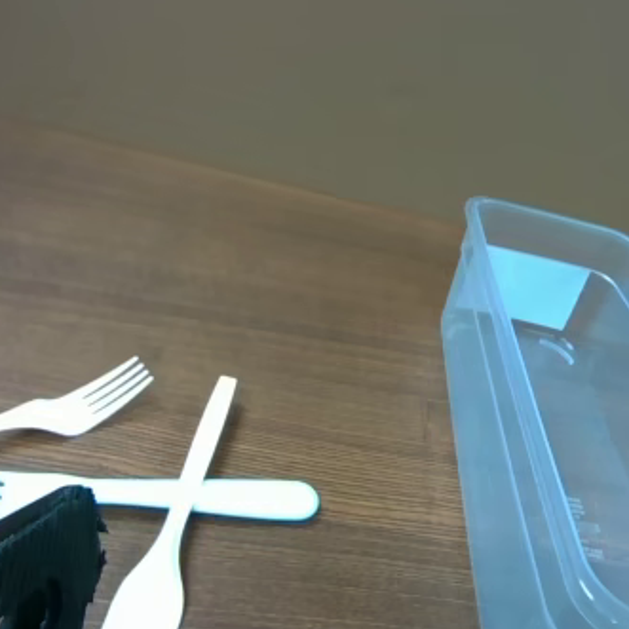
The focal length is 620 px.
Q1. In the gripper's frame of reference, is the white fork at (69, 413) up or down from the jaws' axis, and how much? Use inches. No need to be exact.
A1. 4 in down.

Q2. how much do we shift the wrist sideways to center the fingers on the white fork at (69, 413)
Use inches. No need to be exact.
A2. 6 in to the left.

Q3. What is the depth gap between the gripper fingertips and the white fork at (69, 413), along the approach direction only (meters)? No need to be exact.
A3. 0.18 m.

